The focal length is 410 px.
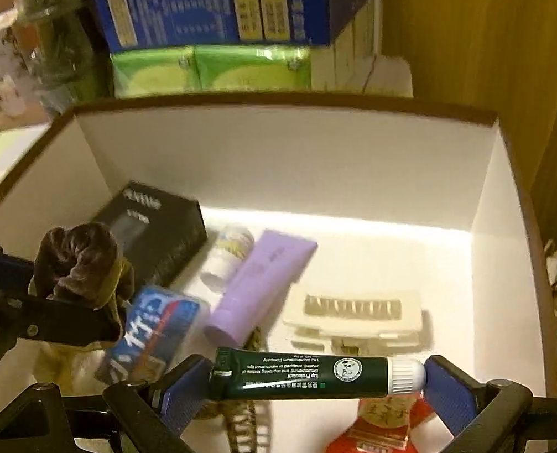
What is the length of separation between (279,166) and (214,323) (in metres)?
0.130

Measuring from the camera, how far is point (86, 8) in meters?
0.439

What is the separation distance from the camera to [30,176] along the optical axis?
0.285m

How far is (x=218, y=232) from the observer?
1.154ft

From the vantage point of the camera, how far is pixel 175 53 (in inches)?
16.78

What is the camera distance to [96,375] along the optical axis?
0.234 meters

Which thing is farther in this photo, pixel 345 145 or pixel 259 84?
pixel 259 84

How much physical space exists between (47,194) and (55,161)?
0.029 metres

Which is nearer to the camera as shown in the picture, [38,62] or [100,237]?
[100,237]

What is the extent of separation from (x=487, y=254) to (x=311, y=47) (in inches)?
9.92

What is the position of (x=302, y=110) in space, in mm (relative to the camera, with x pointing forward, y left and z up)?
(276, -16, 79)

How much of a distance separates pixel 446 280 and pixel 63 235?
0.254 metres

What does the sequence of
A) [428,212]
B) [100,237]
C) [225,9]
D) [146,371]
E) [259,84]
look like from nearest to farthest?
[100,237] < [146,371] < [428,212] < [225,9] < [259,84]

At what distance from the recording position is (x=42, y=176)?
29.8 centimetres

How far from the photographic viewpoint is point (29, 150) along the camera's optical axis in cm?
28.2

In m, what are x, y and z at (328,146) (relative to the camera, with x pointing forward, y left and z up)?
(0.293, -0.035, 0.058)

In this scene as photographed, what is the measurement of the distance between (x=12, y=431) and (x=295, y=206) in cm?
29.4

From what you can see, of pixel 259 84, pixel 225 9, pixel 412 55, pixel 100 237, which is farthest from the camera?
pixel 412 55

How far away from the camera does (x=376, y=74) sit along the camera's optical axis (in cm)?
52.5

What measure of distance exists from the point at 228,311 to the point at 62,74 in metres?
0.416

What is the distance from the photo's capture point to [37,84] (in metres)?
0.491

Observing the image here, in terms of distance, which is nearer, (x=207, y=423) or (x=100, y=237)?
(x=100, y=237)

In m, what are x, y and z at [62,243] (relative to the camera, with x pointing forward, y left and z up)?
(0.181, 0.105, -0.006)
